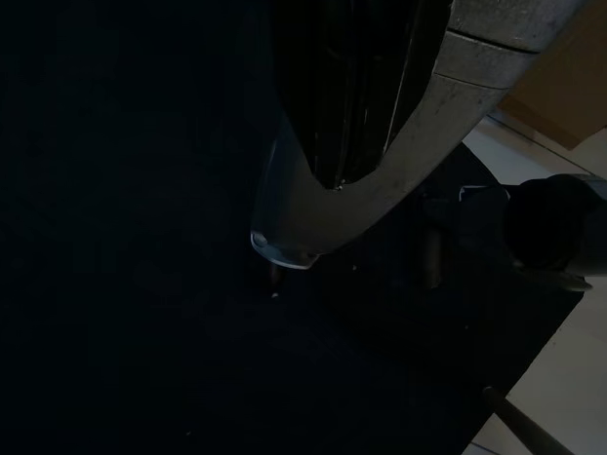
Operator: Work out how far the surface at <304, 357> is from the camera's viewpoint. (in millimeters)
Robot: Around 603 millimeters.
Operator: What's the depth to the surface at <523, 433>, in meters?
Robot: 0.530 meters from the camera.
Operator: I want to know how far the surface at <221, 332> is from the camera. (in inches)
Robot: Maybe 22.8 inches.
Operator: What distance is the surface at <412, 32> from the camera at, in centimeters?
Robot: Approximately 6.3 centimeters.
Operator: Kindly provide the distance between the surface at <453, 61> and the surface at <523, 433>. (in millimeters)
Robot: I get 602 millimeters.
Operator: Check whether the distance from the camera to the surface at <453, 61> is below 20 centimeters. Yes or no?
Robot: Yes
